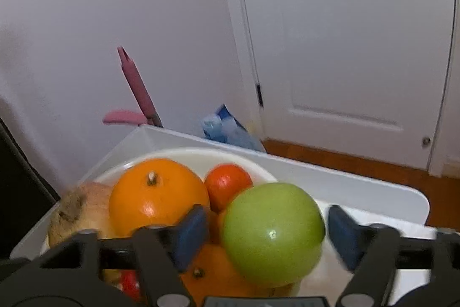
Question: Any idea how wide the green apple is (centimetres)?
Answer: 4.2

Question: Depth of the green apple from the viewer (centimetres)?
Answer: 11.6

